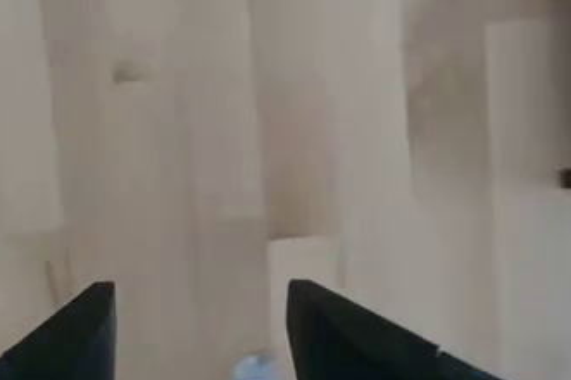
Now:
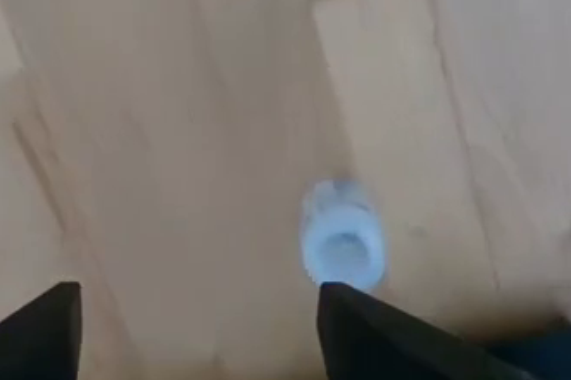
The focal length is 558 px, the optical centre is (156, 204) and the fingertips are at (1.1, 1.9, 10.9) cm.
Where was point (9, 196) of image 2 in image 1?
[28, 311]
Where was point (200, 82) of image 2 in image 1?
[184, 269]
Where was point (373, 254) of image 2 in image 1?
out of view
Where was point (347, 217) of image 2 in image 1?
out of view
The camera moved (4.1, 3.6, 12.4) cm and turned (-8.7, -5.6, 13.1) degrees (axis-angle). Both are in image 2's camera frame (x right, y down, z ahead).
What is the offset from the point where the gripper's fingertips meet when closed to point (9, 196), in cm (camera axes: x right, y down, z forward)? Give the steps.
Same point in image 1: (28, 311)
Lens distortion: small
Corrected for the turn = (28, 311) rotated by (8.7, 5.6, -13.1) degrees = (103, 244)
Parallax in x = 103 − 9 = 94 px
Pixels from centre = 103 − 156 = -53 px
Depth = (focal length × move right − pixels from centre × move ahead) ÷ parallax = (558 × 4.1 − (-53) × 12.4) ÷ 94 = (2287.8 − (-657.2)) ÷ 94 = 2945 ÷ 94 = 31.3 cm
Right of the camera = (x − centre x) × depth ÷ focal length = (9 − 156) × 31.3 ÷ 558 = -8.2 cm
Down from the camera = (y − centre y) × depth ÷ focal length = (196 − 204) × 31.3 ÷ 558 = -0.4 cm
Offset = (right, down, depth) − fingertips = (-8.2, -0.4, 31.3) − (1.1, 1.9, 10.9) = (-9.3, -2.3, 20.4) cm
Is that point where the fingertips would close? no
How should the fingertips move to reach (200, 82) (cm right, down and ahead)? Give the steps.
Same point in image 1: (184, 269)
Lens distortion: small
Corrected for the turn = (184, 269) rotated by (8.7, 5.6, -13.1) degrees = (243, 171)
Parallax in y = 171 − 82 = 89 px
Pixels from centre = 171 − 204 = -33 px
Depth = (focal length × move down − pixels from centre × move ahead) ÷ parallax = (558 × 3.6 − (-33) × 12.4) ÷ 89 = (2008.8 − (-409.2)) ÷ 89 = 2418 ÷ 89 = 27.2 cm
Right of the camera = (x − centre x) × depth ÷ focal length = (200 − 156) × 27.2 ÷ 558 = 2.1 cm
Down from the camera = (y − centre y) × depth ÷ focal length = (82 − 204) × 27.2 ÷ 558 = -5.9 cm
Offset = (right, down, depth) − fingertips = (2.1, -5.9, 27.2) − (1.1, 1.9, 10.9) = (1.0, -7.8, 16.3) cm
Is that point where the fingertips would close? no
